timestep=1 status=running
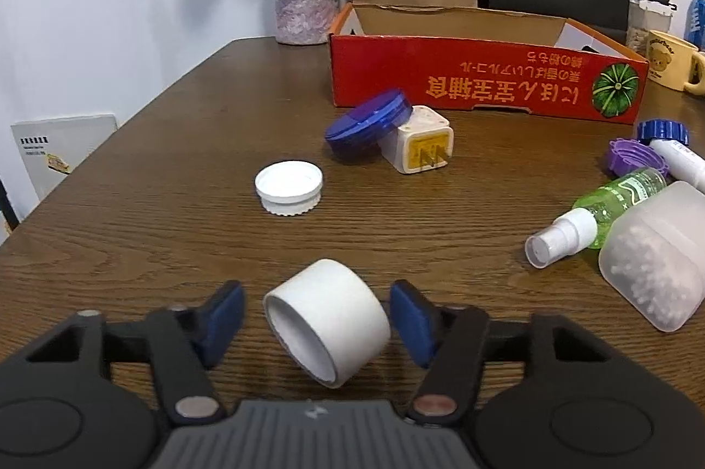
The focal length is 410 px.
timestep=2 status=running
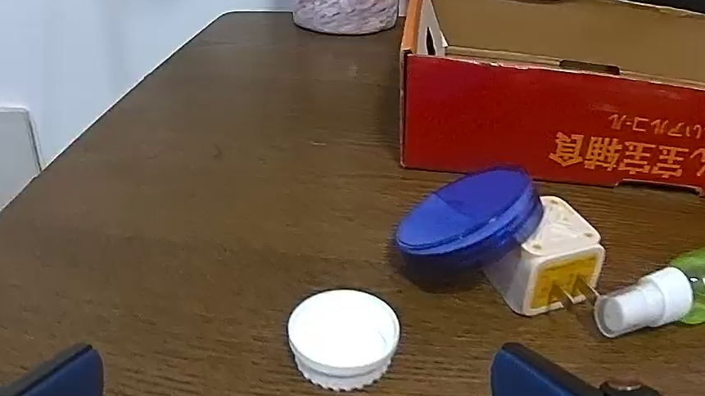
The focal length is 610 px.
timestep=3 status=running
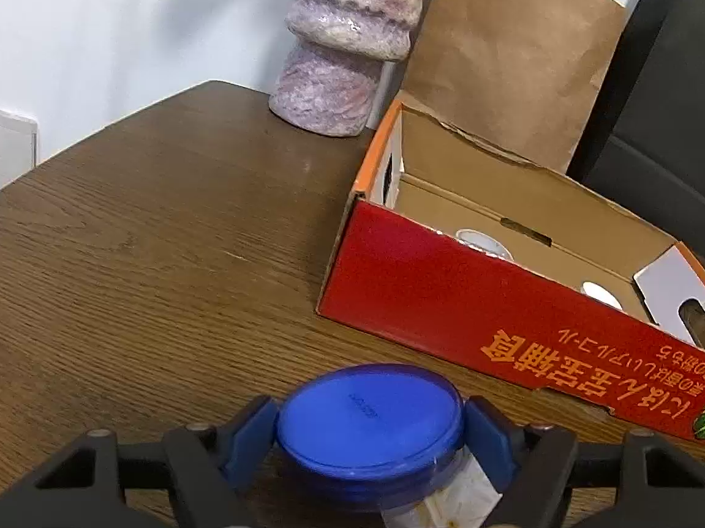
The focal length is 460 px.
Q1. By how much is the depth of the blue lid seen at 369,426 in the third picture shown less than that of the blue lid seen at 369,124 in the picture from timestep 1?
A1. 12 cm

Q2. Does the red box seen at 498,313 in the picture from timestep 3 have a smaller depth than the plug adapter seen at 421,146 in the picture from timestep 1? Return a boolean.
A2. True

